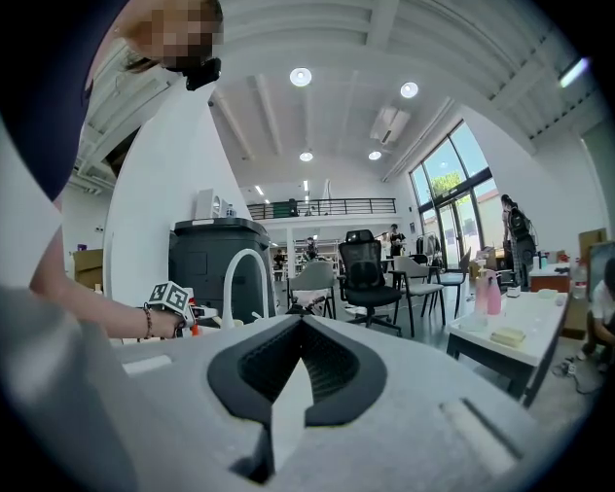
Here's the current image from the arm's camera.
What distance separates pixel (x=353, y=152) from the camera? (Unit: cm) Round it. roughly 575 cm
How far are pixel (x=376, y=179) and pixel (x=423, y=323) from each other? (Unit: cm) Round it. roughly 662 cm
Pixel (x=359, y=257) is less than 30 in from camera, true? no
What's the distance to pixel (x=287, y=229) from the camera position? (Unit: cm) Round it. roughly 602 cm
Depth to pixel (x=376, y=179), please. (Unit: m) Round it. roughly 6.22 m
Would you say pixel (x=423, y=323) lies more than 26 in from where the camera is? yes
